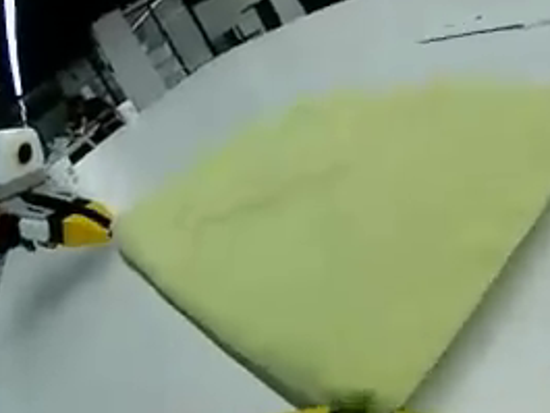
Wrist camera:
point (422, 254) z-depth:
15.9cm
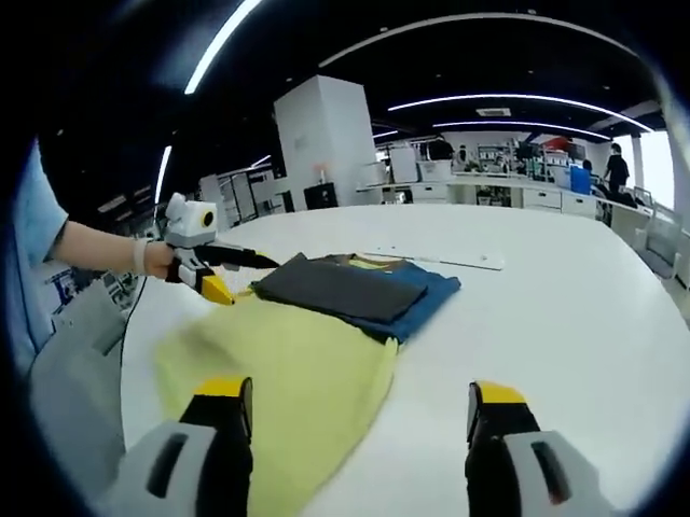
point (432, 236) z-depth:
52.8cm
